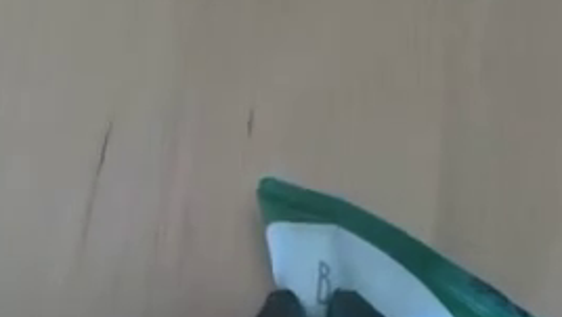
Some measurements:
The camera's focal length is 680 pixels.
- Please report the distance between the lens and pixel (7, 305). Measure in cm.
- 10.3 cm
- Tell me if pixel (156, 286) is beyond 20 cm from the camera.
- No
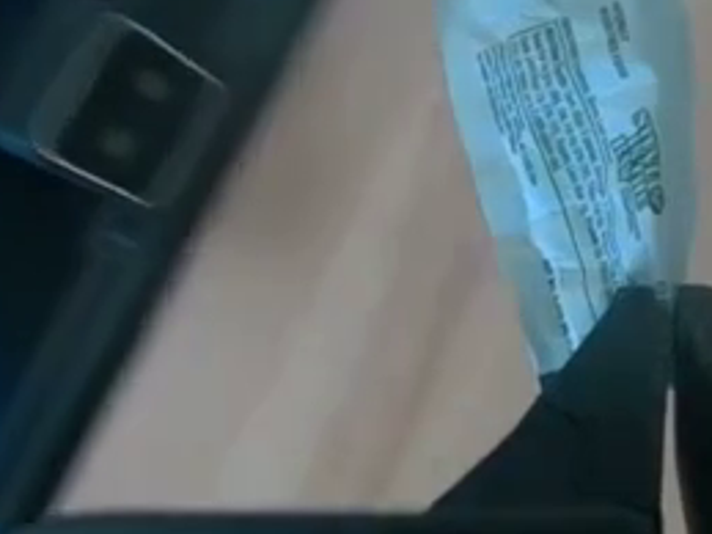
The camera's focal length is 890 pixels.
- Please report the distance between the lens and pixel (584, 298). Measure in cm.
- 10.7 cm
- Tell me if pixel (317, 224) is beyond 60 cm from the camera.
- No
